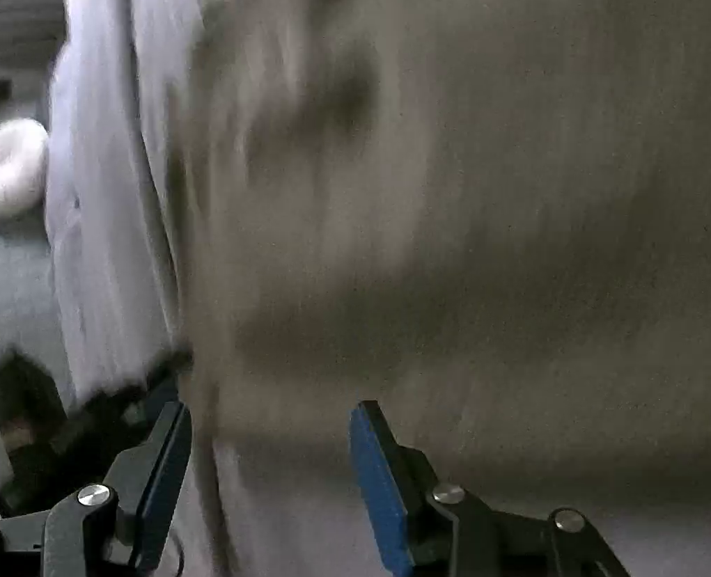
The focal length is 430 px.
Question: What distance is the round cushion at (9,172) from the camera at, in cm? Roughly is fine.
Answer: 108 centimeters

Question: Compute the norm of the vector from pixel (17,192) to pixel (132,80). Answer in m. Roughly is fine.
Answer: 1.10 meters

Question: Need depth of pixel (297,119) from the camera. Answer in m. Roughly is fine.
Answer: 0.19 meters

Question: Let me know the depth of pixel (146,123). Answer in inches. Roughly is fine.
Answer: 16 inches

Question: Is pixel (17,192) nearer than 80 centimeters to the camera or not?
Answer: no

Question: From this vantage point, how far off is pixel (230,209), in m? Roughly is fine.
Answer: 0.26 meters

